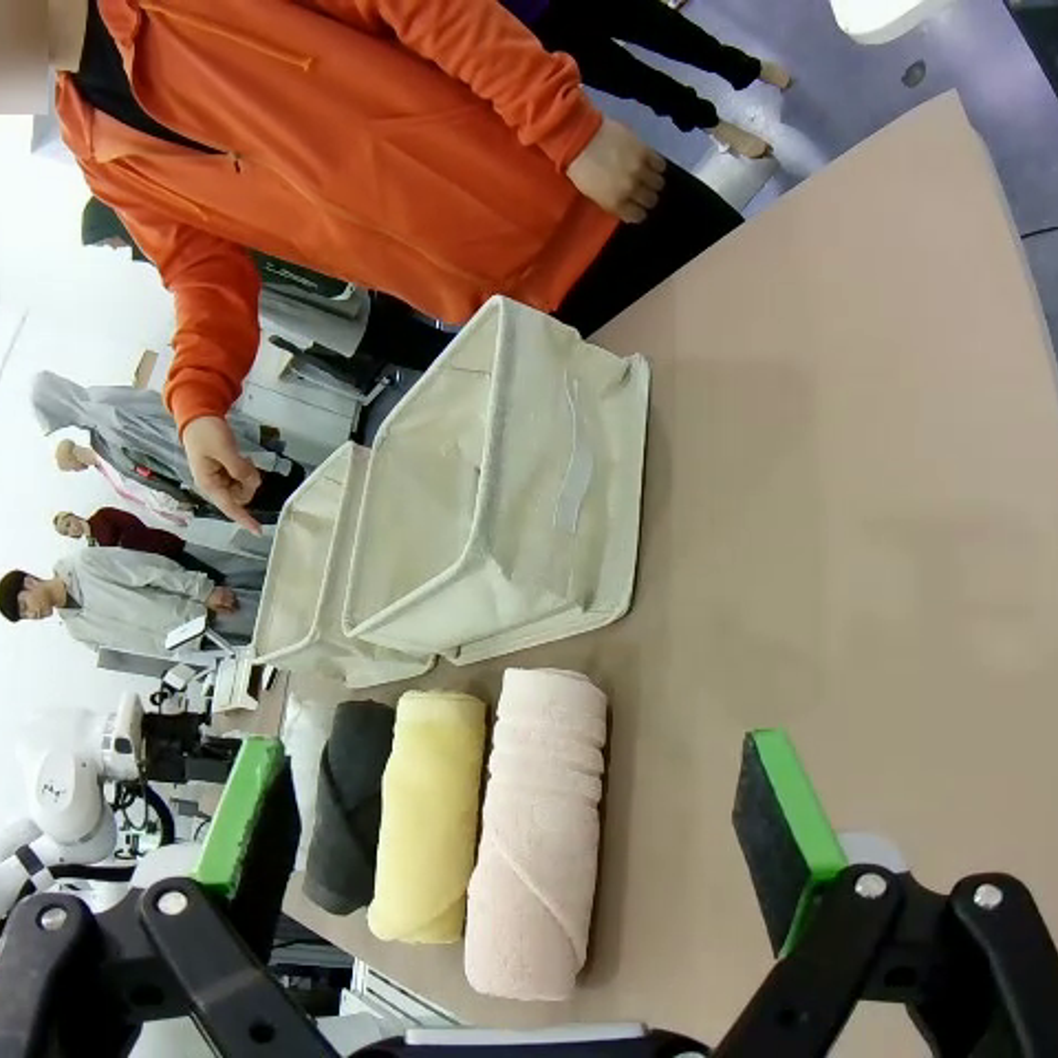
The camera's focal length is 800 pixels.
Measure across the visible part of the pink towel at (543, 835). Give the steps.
True span: about 7.4 cm
Endpoints: (483, 827), (597, 843)
Apparent span = sqrt((597 - 483)^2 + (843 - 827)^2) = 115 px
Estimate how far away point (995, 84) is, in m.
1.282
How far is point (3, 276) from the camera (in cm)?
416.9
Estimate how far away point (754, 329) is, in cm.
51.2
